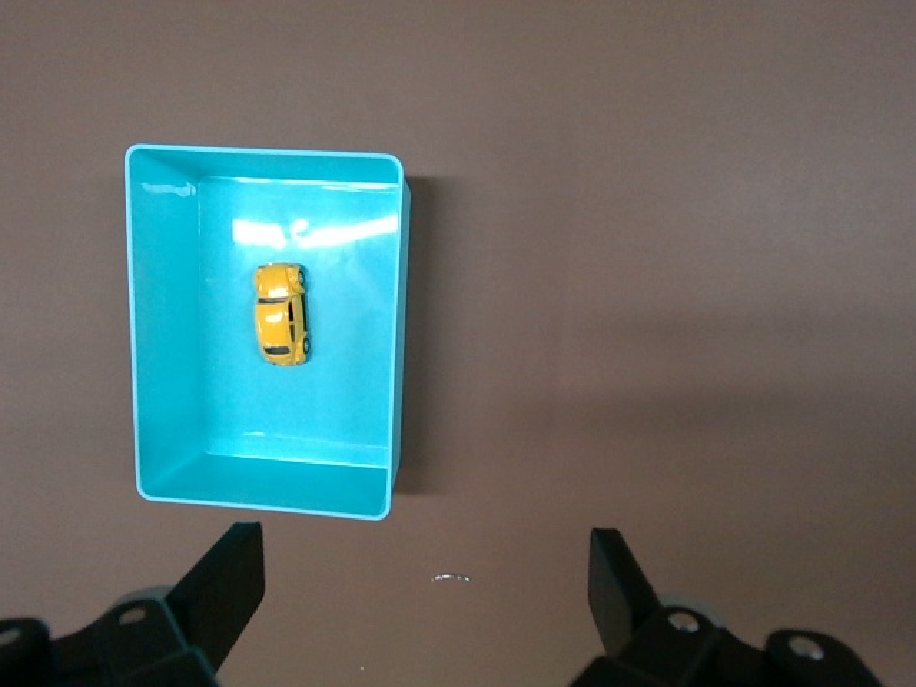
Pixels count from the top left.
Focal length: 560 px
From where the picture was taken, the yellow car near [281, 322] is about 0.55 m away.
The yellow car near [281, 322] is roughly 0.05 m across.
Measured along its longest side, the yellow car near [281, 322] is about 0.10 m.
